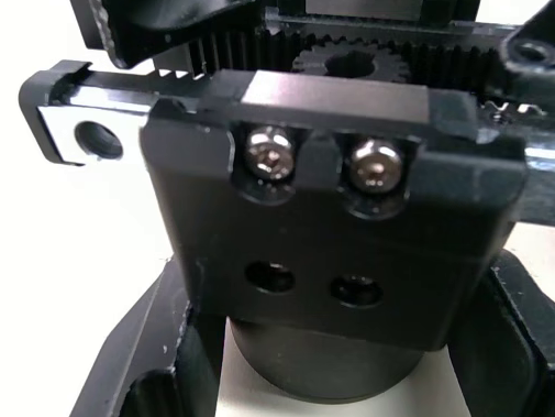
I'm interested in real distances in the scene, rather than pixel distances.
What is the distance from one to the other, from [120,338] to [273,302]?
0.025m

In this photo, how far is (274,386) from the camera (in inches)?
3.51

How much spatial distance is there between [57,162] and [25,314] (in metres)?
0.054

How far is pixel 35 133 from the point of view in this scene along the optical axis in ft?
0.202

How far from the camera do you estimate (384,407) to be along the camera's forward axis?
0.280 feet

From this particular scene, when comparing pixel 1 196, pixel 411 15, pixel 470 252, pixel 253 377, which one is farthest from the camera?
pixel 1 196

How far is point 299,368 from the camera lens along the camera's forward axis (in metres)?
0.075

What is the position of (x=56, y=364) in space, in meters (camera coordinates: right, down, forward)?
(-0.046, 0.033, 0.092)

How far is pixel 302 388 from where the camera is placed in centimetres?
8.1

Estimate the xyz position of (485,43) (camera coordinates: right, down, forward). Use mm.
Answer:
(31, -24, 63)

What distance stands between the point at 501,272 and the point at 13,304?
10.4cm

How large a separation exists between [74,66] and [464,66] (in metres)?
0.056

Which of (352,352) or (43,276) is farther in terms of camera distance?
(43,276)

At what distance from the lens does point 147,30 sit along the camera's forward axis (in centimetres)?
5.8

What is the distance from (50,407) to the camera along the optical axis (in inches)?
3.37

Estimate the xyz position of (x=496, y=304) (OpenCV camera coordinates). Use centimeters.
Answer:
(3.3, 1.4, 6.3)

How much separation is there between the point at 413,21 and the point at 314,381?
6.3 centimetres

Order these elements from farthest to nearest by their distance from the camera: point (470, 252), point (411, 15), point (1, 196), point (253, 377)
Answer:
point (1, 196)
point (253, 377)
point (411, 15)
point (470, 252)

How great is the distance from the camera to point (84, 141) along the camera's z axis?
6.2cm

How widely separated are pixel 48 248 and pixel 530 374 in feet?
0.360

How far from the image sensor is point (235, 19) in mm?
66

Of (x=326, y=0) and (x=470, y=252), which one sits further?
(x=326, y=0)

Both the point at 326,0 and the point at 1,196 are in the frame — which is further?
the point at 1,196
